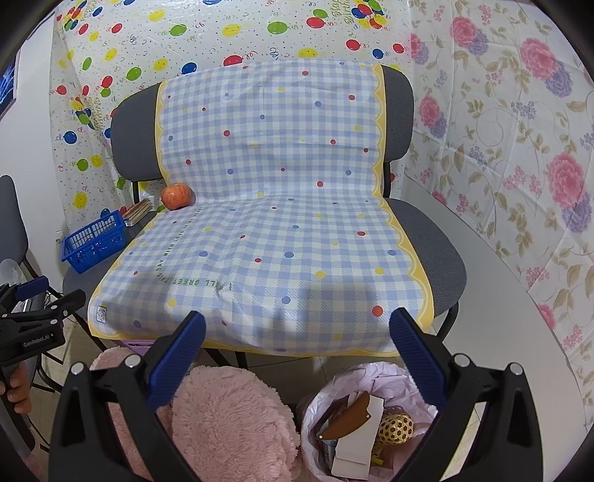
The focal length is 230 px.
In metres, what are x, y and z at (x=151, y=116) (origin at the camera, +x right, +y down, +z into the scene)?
(-0.385, -0.355, 0.440)

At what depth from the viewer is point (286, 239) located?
0.395 metres

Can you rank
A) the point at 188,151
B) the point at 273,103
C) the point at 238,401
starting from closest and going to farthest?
1. the point at 238,401
2. the point at 273,103
3. the point at 188,151

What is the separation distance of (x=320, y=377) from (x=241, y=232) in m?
0.518

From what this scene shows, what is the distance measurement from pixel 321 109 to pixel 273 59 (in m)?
0.258

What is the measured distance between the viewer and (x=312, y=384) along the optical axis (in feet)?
2.028

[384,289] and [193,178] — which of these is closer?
[384,289]

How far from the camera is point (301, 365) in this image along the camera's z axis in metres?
0.672

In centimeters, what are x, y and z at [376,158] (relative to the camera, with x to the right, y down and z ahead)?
(19.8, -22.8, 51.0)

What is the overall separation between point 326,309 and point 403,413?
1.136ft

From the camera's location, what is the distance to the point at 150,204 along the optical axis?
1.782 feet

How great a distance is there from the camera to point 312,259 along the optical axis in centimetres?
35.5

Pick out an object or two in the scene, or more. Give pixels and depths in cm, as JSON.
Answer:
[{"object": "pale pink bag", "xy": [371, 426], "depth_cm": 35.7}]

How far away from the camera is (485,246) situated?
18.33 inches

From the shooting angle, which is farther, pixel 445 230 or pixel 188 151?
pixel 445 230

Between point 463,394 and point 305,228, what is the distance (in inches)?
15.41

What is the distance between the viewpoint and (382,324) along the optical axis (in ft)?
0.910

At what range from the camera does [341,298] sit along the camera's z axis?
29.7 cm
